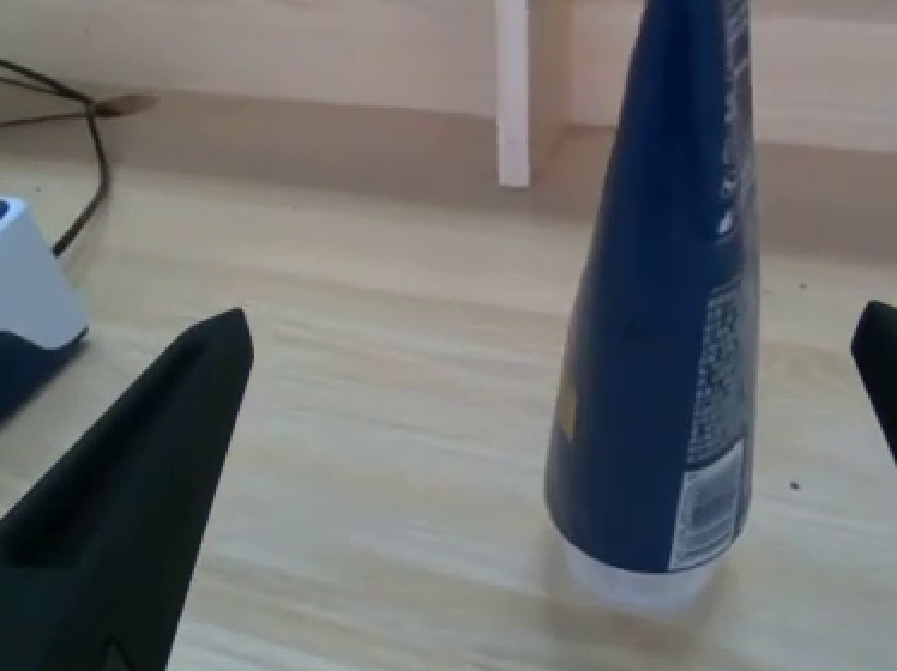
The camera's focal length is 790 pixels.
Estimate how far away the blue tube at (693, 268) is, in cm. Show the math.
True span ~ 3.3 cm
Endpoints: (588, 254), (759, 278)
Span in the image = sqrt((759 - 588)**2 + (278 - 254)**2) = 173 px
Distance from the camera = focal length * true span / span in the image = 790 * 3.3 / 173 = 15.1 cm
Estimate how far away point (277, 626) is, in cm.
22.7
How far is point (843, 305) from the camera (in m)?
0.337
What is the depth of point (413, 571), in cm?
24.1
